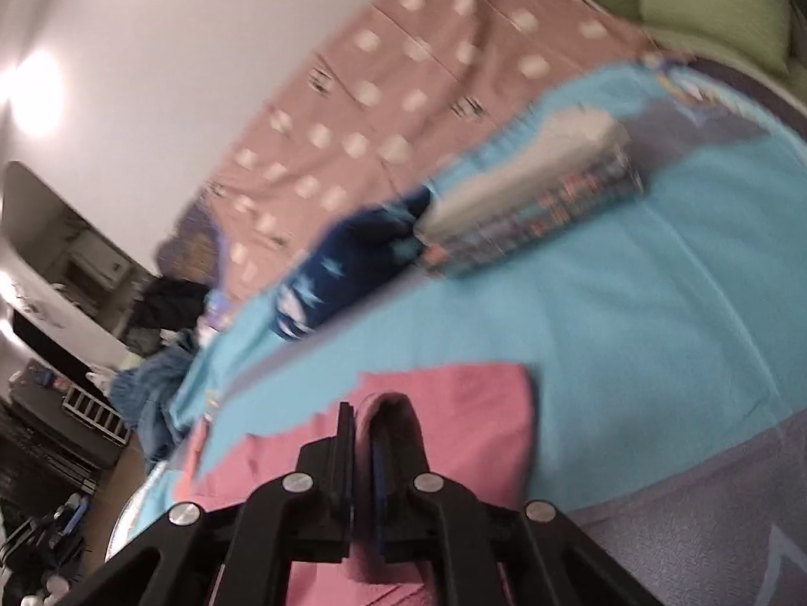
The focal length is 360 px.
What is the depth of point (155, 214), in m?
1.587
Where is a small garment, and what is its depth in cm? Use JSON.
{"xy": [370, 246], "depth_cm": 44.8}
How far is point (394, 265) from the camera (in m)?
0.458
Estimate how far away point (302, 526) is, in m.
0.072
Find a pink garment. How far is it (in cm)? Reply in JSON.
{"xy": [347, 600], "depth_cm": 19.1}
